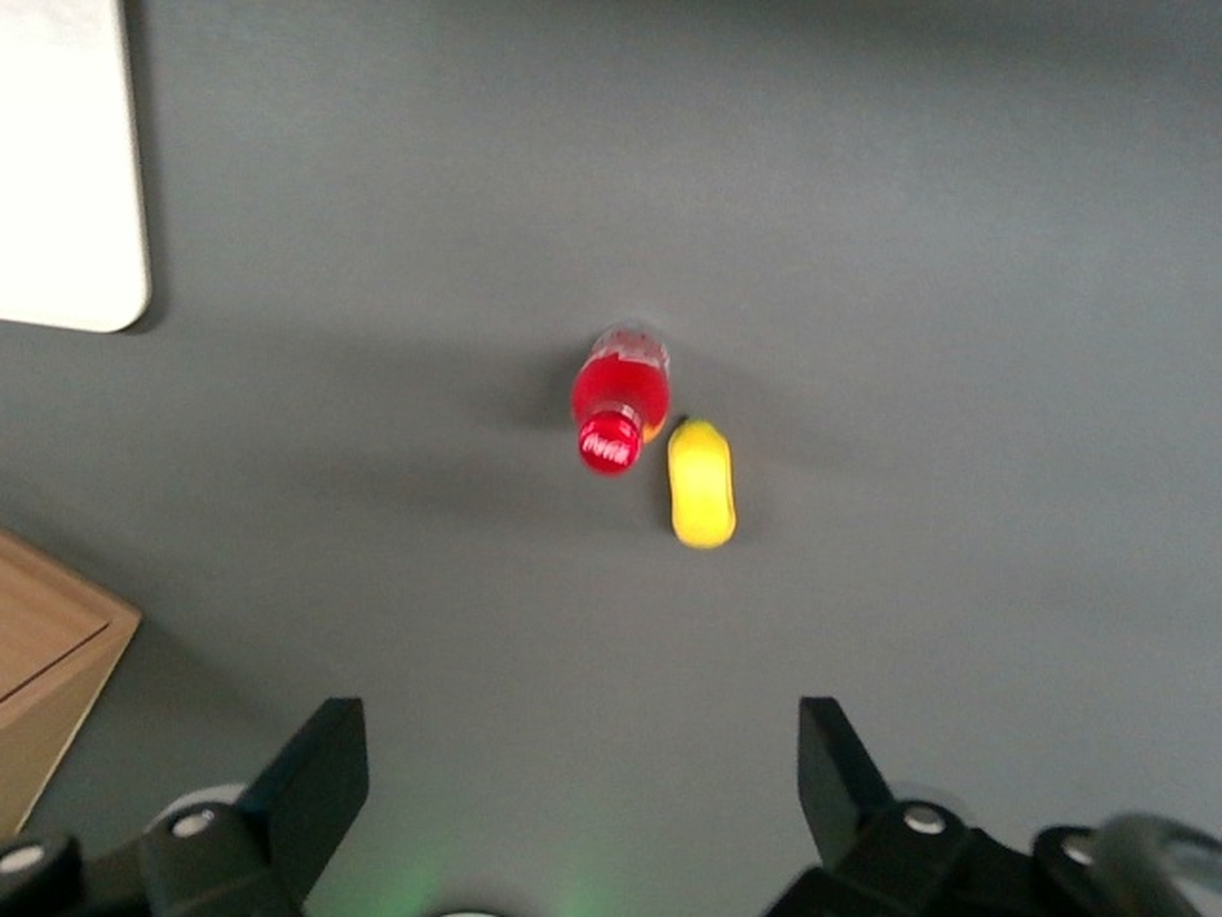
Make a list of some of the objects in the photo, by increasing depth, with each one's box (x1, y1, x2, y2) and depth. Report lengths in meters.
- red bottle: [571, 323, 670, 476], 0.354 m
- yellow object: [668, 418, 737, 548], 0.458 m
- white board: [0, 0, 149, 332], 0.473 m
- wooden box: [0, 531, 139, 841], 0.511 m

